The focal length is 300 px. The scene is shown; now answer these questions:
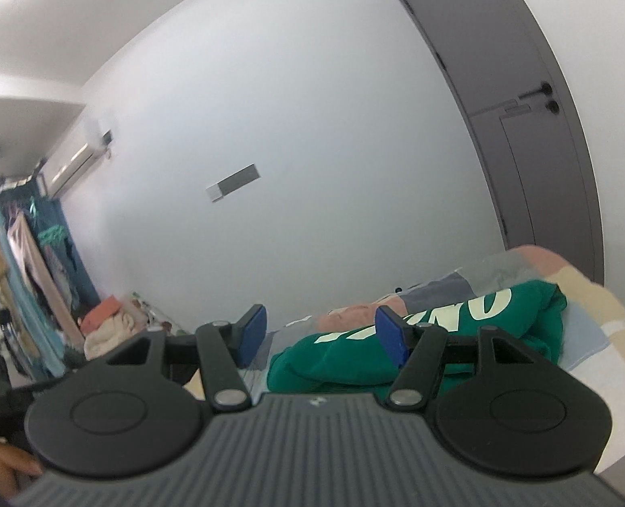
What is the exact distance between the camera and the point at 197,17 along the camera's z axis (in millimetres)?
1538

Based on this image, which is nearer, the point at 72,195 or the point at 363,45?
the point at 363,45

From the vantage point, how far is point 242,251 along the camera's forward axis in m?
1.94

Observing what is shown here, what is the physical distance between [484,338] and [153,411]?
8.9 centimetres

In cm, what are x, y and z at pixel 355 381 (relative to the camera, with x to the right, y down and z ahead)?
(6.3, 19.0, 41.5)

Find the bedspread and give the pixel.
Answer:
(589,313)

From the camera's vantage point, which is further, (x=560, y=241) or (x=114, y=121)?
(x=114, y=121)

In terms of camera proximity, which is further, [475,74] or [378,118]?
[378,118]

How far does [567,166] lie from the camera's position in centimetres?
85.8

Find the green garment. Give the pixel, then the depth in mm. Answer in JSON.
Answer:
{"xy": [355, 353], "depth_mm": 431}

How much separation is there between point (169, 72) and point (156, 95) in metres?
0.19

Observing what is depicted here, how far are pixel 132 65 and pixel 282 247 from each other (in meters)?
1.86

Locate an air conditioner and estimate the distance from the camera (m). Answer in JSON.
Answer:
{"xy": [73, 160], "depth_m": 1.737}

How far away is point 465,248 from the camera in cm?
176.4

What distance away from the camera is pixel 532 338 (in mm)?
333

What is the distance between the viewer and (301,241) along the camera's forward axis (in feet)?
6.15

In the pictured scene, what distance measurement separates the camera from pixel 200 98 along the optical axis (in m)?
1.71

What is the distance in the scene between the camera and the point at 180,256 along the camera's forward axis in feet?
6.58

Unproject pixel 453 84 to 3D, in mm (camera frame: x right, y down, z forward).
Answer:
(800, -968, 1388)

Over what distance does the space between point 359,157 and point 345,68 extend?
576 millimetres
